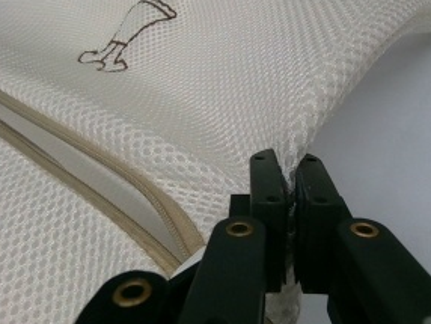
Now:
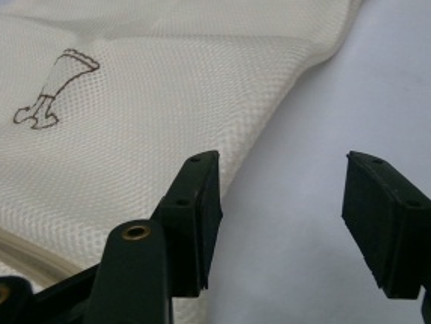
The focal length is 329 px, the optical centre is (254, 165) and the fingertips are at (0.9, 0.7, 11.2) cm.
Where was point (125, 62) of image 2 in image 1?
[205, 13]
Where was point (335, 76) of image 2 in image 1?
out of view
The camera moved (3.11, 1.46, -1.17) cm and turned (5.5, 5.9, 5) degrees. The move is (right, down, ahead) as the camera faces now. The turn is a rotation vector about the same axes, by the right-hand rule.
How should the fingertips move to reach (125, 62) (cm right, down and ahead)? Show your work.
Same point in image 1: (205, 13)
Lens distortion: small
With the camera's turn undone = (205, 13) rotated by (-5.5, -5.9, -5) degrees = (161, 53)
Disparity in x = 161 - 125 = 36 px
Pixels from centre = 161 - 254 = -93 px
Depth = (focal length * move right - pixels from centre * move ahead) / disparity = (329 * 3.11 - (-93) * (-1.17)) / 36 = (1023.19 - 108.81) / 36 = 914.38 / 36 = 25.4 cm
Right of the camera = (x - centre x) * depth / focal length = (125 - 254) * 25.4 / 329 = -10.0 cm
Down from the camera = (y - centre y) * depth / focal length = (62 - 165) * 25.4 / 329 = -8.0 cm
Offset = (right, down, depth) - fingertips = (-10.0, -8.0, 25.4) - (0.9, 0.7, 11.2) = (-10.9, -8.7, 14.2) cm
Between the fingers? no
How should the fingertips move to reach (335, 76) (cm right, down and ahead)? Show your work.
Same point in image 1: out of view, so can't triangulate
Estimated depth: about 24.3 cm
Right of the camera = (x - centre x) * depth / focal length = (335 - 254) * 24.3 / 329 = 6.0 cm
Down from the camera = (y - centre y) * depth / focal length = (76 - 165) * 24.3 / 329 = -6.6 cm
Offset = (right, down, depth) - fingertips = (6.0, -6.6, 24.3) - (0.9, 0.7, 11.2) = (5.1, -7.3, 13.1) cm
Between the fingers? no
